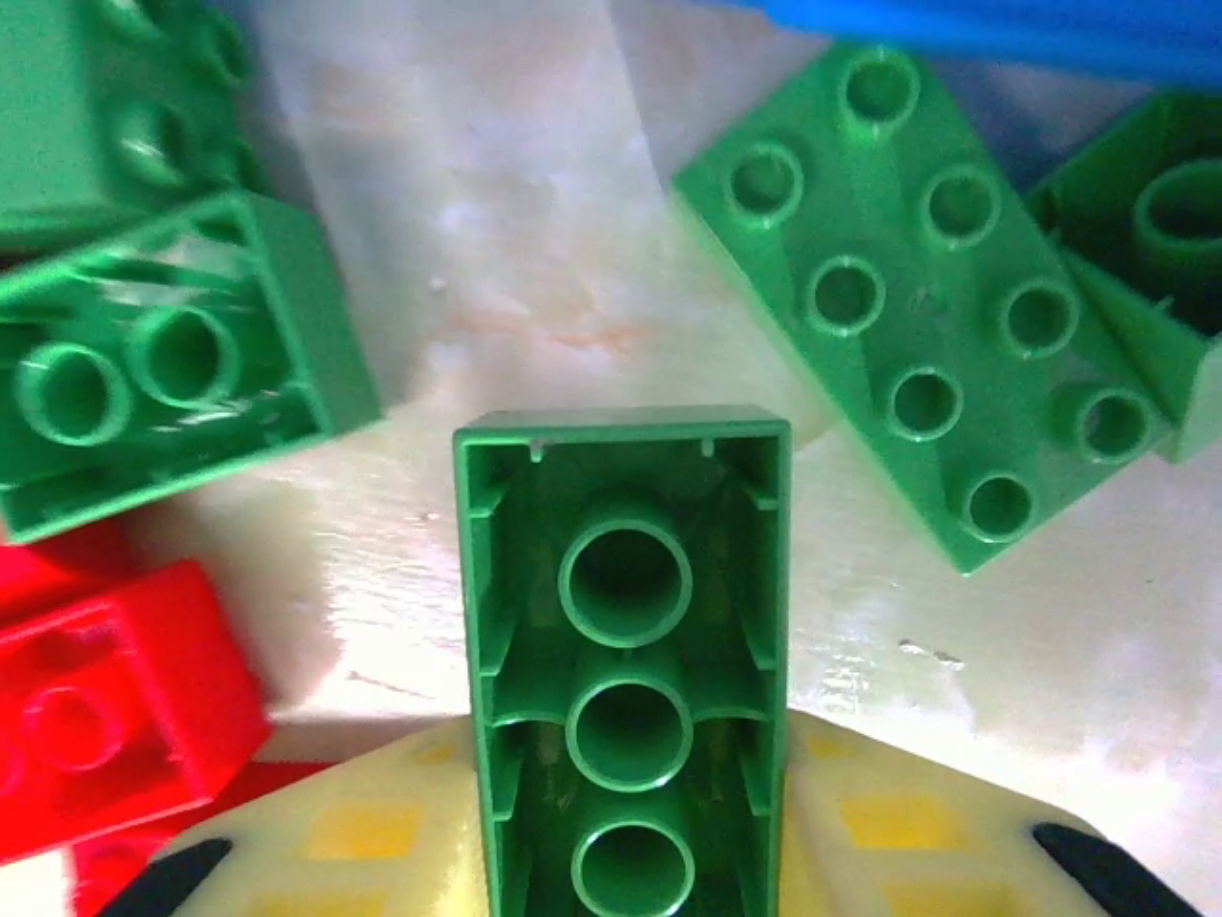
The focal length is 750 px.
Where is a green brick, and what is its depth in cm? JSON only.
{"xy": [180, 352], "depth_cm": 9.6}
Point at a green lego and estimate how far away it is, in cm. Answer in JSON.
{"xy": [642, 497], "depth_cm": 8.0}
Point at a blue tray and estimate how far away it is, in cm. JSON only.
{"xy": [1142, 39], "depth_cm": 8.1}
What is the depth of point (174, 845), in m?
0.063
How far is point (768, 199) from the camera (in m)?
0.088
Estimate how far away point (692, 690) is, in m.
0.080
